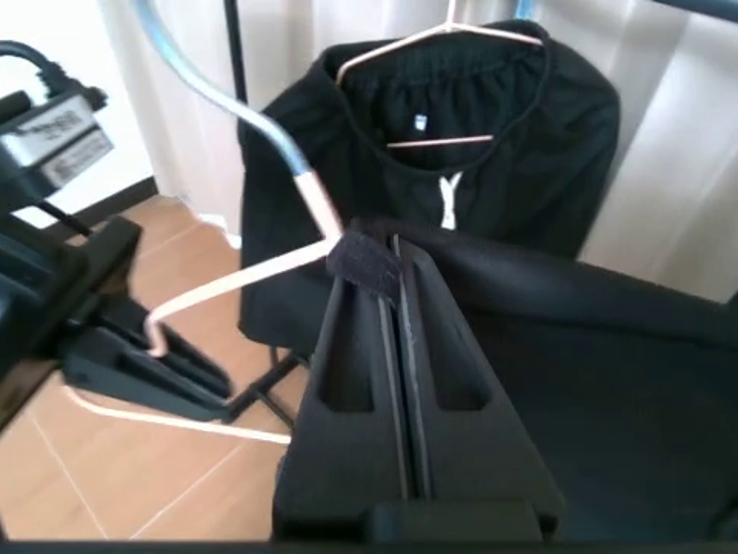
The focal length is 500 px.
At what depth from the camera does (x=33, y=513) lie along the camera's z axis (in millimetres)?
1096

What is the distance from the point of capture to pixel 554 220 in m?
0.653

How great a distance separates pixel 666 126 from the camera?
549 mm

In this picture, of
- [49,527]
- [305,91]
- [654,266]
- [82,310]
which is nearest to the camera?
[82,310]

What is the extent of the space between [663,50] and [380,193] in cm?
31.4

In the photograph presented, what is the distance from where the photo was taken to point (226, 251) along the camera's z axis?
1.709m

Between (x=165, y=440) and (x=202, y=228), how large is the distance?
816 mm

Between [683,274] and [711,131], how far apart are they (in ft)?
0.698

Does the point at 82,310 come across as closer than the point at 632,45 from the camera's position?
Yes

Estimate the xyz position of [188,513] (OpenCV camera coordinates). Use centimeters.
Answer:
(-42.5, 55.5, 113.6)

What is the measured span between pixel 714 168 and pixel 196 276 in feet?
4.724

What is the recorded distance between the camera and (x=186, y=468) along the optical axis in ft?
3.937

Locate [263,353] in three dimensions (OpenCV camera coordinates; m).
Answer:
(-0.315, 0.227, 1.465)

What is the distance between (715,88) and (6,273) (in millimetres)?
604

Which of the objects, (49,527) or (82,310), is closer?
(82,310)

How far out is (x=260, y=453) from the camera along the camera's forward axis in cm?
124.2

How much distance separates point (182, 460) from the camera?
1213 millimetres

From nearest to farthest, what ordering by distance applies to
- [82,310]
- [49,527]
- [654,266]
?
[82,310]
[654,266]
[49,527]

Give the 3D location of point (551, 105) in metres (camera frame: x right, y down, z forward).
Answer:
(0.193, -0.183, 0.534)

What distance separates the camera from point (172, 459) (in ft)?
3.971

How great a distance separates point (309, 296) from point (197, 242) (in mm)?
1114

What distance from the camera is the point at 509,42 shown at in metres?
0.495
